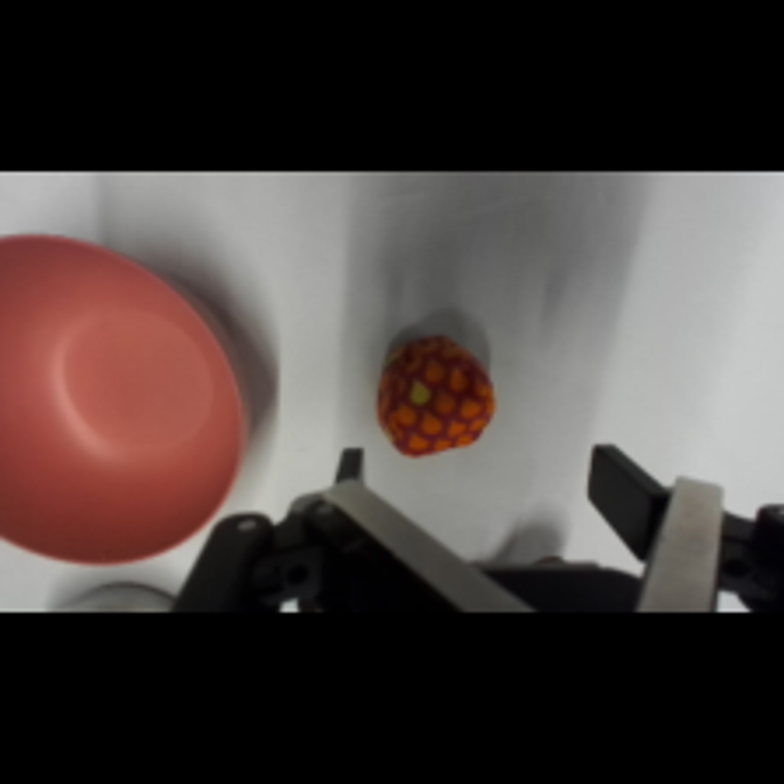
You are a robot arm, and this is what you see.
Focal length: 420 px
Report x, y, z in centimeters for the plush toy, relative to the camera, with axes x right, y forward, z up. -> (2.1, 20.8, 0.0)
